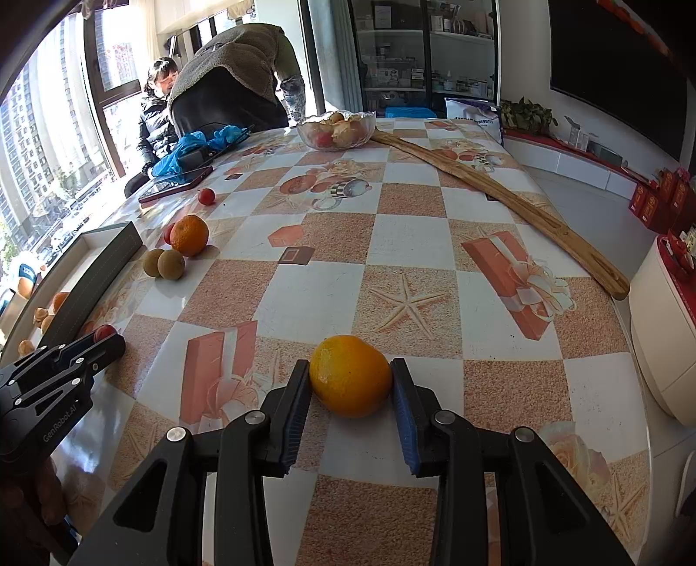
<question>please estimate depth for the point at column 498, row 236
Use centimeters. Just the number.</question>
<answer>18.9</answer>
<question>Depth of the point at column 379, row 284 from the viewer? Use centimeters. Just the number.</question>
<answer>16.7</answer>
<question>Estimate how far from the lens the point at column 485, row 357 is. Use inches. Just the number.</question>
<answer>5.0</answer>
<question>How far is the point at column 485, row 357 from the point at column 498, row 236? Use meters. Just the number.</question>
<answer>0.113</answer>
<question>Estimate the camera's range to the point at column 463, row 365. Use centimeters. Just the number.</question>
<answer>12.5</answer>
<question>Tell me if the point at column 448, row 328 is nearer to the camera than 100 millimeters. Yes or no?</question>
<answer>No.</answer>
